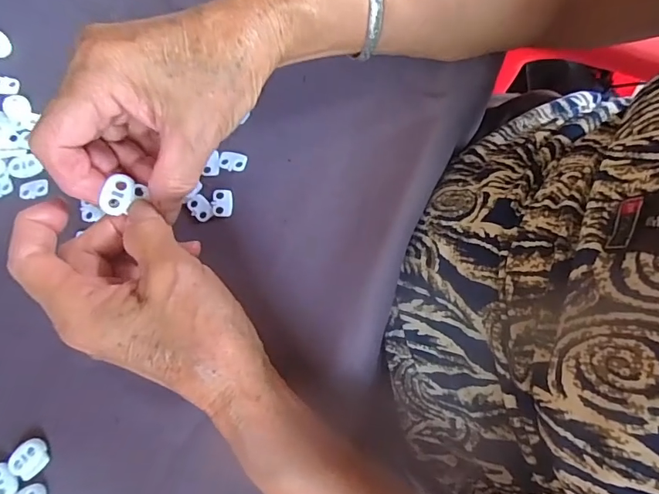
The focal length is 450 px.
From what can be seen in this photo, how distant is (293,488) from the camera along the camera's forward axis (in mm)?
210

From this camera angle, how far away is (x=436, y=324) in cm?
27.9

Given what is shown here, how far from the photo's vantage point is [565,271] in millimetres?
207

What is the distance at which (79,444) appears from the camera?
289 mm

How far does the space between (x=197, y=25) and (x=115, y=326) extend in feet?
0.475

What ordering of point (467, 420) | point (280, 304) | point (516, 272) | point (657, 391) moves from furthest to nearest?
1. point (280, 304)
2. point (467, 420)
3. point (516, 272)
4. point (657, 391)

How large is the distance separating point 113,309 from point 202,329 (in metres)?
0.041

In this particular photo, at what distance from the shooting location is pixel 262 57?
0.232 metres

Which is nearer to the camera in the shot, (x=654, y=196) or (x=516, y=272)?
(x=654, y=196)

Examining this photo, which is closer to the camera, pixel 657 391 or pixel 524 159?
pixel 657 391

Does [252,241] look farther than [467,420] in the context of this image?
Yes

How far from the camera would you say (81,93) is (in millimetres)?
209

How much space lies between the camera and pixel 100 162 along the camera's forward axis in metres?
0.248

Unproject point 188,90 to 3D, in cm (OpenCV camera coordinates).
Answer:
(-6.7, -7.5, 22.1)

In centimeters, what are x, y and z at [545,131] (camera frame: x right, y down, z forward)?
(14.7, -7.8, 29.5)

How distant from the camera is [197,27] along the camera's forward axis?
219 millimetres

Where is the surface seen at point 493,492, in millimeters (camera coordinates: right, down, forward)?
(104, 156, 277)

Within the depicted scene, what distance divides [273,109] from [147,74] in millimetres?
107

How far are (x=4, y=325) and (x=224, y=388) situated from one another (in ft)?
0.643

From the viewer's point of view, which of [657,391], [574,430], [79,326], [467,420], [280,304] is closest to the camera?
[657,391]

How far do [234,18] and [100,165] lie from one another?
0.103 meters

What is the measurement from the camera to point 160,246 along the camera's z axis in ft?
0.731
